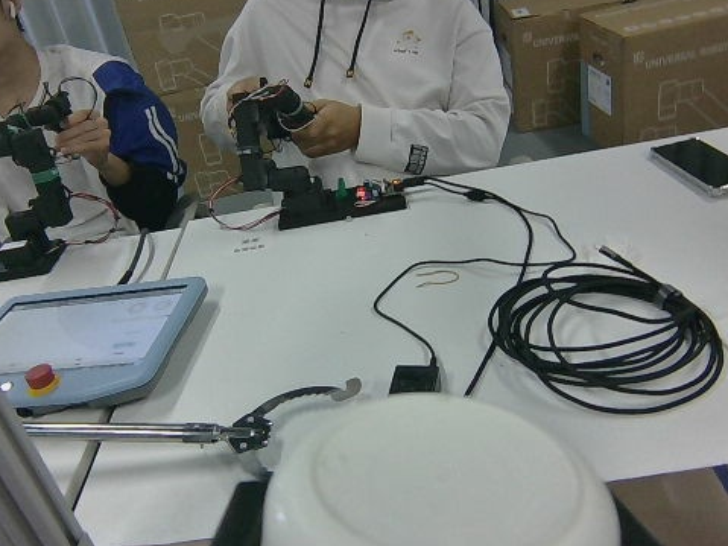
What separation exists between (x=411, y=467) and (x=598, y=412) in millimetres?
587

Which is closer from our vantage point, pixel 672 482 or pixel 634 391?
pixel 672 482

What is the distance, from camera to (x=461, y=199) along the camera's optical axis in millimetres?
1053

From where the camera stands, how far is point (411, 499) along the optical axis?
114mm

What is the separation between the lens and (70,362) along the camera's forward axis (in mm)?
818

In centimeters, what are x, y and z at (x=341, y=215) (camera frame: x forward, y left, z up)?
(106.7, 3.4, 8.7)

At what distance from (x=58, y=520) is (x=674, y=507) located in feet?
1.365

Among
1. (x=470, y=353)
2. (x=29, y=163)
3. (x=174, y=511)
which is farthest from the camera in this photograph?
(x=29, y=163)

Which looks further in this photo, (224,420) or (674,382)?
(224,420)

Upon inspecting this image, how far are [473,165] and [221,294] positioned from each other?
611 mm

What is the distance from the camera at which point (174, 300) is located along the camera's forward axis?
0.893 metres

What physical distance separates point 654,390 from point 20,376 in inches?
26.59

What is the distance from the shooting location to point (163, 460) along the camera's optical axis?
706 millimetres

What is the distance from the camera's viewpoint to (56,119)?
1.071 m

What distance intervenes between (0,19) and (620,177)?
1.066 metres

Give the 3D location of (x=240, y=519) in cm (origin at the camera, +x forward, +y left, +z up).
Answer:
(13.6, 2.3, -4.7)

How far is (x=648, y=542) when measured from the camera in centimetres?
12.5

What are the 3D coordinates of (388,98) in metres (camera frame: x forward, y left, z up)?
(1.312, -0.045, 0.326)

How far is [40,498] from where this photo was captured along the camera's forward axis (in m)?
0.463

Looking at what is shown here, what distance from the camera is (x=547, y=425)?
660 mm

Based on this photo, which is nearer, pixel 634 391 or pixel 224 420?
pixel 634 391

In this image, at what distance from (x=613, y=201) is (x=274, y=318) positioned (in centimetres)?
48.9

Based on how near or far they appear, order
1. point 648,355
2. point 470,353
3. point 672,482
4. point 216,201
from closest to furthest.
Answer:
point 672,482
point 648,355
point 470,353
point 216,201
